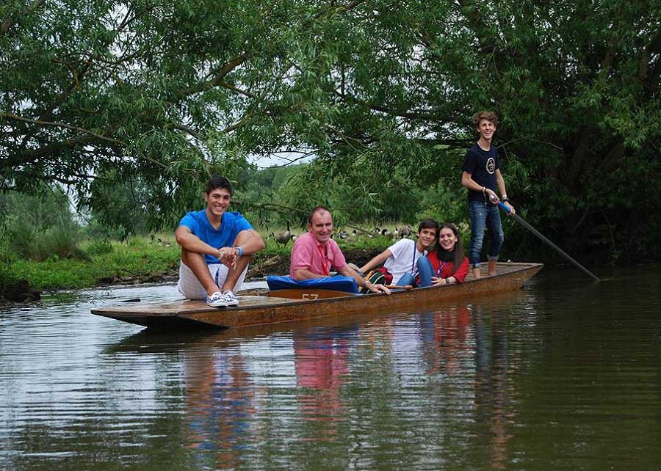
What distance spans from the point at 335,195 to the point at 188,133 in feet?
6.67

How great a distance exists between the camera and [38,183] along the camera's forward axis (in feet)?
43.1

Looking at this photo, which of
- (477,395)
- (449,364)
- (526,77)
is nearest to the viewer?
(477,395)

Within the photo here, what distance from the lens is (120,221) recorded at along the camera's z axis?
528 inches

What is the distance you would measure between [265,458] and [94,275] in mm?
12606

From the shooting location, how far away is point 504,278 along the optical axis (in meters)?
12.6

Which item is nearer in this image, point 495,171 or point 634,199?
point 495,171

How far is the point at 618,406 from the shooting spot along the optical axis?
497 cm

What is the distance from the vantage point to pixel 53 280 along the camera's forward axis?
15.3 metres

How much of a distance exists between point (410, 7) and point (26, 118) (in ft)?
21.4

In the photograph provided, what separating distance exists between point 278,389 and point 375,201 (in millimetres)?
7669

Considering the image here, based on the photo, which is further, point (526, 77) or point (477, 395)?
point (526, 77)

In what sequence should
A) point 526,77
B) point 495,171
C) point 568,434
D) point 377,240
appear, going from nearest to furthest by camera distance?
point 568,434 → point 495,171 → point 526,77 → point 377,240

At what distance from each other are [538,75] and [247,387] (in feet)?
41.2

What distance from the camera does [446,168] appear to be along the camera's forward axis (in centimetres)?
1791

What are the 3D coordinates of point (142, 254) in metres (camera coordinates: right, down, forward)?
(-3.49, 0.35, 20.17)

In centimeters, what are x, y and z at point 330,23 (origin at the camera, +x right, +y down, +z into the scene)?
(0, -267, 1368)

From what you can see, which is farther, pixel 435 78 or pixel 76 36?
pixel 435 78

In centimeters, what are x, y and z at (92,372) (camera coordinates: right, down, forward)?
(-143, 82, 656)

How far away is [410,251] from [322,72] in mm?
2945

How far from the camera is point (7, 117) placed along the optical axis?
40.6ft

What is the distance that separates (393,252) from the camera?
35.4ft

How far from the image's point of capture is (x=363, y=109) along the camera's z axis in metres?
17.5
